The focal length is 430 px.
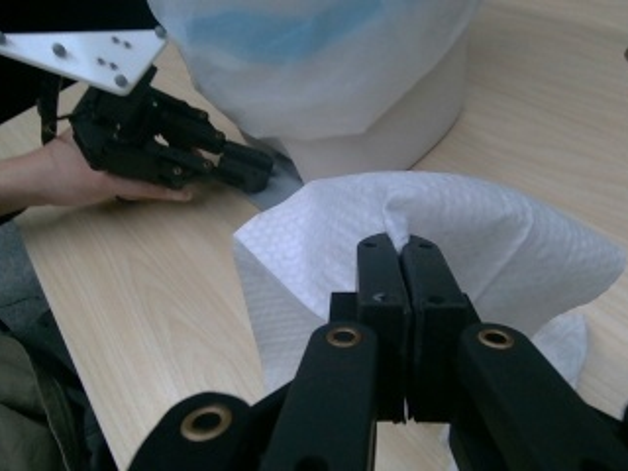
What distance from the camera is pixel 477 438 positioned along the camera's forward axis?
6.6cm

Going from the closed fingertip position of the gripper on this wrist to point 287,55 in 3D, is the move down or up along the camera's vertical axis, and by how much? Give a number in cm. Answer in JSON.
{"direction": "up", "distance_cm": 10.4}

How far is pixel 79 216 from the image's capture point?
41.5cm

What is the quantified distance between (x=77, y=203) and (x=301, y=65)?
0.752ft

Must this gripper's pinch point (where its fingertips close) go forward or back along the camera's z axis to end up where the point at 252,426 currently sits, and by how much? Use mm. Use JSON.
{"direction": "back", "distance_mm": 53}

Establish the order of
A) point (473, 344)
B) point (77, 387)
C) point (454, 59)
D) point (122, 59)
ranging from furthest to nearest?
point (77, 387), point (454, 59), point (122, 59), point (473, 344)

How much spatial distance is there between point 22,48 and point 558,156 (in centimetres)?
35.6

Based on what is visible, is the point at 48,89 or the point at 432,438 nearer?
the point at 432,438

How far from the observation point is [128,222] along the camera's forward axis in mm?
392

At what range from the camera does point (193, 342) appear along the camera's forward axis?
297 millimetres

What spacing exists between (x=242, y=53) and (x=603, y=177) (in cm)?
25.7

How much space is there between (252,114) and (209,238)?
4.89 inches

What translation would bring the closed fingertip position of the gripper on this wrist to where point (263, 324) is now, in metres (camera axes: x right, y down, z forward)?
(-0.036, 0.024, 0.045)

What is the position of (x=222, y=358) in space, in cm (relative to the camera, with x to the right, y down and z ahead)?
(-5.9, 8.0, 28.4)

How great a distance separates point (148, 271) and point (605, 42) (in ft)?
1.493

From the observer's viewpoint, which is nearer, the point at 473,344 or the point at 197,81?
the point at 473,344

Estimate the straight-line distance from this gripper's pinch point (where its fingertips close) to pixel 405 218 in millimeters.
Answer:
18

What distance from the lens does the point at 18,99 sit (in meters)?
1.142

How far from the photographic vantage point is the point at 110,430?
0.273m

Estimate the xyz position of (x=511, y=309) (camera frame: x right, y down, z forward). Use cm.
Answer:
(7.1, 2.7, 14.7)

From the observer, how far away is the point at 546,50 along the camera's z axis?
0.388m

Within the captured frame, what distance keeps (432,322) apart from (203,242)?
30.1cm

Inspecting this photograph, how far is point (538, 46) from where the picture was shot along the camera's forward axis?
1.297ft

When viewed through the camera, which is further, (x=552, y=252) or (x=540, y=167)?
(x=540, y=167)

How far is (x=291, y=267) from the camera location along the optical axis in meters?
0.140

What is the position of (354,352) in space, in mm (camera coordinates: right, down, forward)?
(6, 18, 66)

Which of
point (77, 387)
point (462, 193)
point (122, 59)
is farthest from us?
point (77, 387)
